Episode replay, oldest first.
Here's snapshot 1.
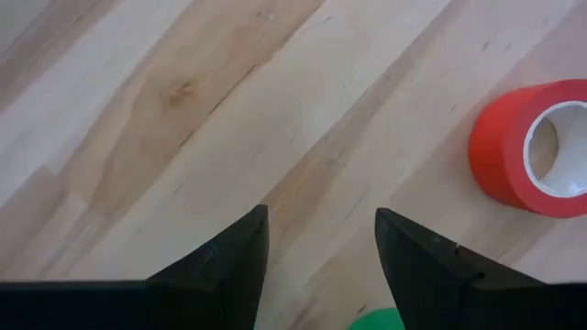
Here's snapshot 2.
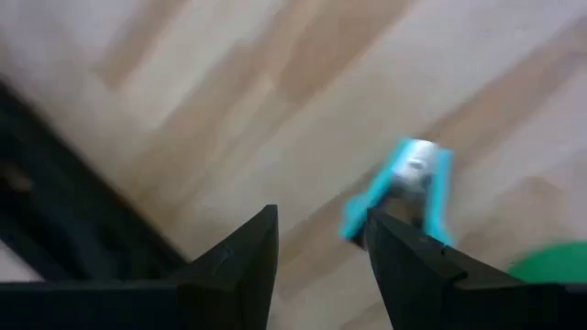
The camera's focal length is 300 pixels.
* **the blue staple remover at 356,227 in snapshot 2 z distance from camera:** 16 centimeters.
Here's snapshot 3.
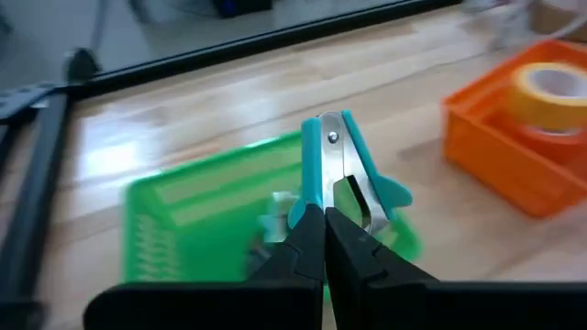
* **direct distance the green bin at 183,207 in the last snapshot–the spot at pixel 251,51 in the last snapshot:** 26 centimeters.
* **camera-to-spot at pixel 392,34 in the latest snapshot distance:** 39 centimeters.
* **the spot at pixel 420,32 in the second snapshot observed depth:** 12 centimeters.
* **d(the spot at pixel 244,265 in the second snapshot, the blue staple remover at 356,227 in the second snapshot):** 10 centimeters.
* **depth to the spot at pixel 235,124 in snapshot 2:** 15 centimeters.
